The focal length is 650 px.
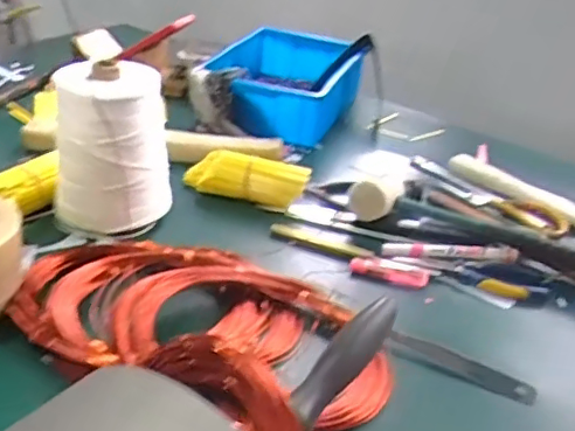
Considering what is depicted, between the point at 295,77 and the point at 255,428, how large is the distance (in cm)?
98.8

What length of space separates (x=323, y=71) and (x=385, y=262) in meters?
0.56

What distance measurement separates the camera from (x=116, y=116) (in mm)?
636

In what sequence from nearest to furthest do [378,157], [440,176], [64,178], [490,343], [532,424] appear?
1. [532,424]
2. [490,343]
3. [64,178]
4. [440,176]
5. [378,157]

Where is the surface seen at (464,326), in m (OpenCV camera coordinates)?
(0.167, 0.105, 0.615)

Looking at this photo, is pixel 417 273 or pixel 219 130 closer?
pixel 417 273

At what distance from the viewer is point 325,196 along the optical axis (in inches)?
32.26

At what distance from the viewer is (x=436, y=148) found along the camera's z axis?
1051 mm

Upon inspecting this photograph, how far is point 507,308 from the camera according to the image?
0.65 metres

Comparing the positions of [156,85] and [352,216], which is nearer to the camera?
[156,85]

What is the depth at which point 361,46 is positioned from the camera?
1120mm

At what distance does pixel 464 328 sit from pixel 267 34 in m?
0.74

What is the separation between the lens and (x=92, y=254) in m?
0.66

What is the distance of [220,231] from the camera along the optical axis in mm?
751

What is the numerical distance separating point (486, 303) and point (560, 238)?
0.19m

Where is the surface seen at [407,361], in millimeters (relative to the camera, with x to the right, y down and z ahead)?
(104, 127, 566)

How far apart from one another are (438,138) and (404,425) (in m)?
0.62

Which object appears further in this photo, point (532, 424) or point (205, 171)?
point (205, 171)

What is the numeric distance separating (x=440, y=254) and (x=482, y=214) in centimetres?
12.0

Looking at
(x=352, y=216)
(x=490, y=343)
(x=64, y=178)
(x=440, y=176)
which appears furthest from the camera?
(x=440, y=176)

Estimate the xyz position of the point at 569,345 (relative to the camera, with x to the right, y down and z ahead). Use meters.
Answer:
(0.268, 0.123, 0.617)

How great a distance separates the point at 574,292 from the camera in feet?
2.24

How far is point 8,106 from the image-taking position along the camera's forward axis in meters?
1.00
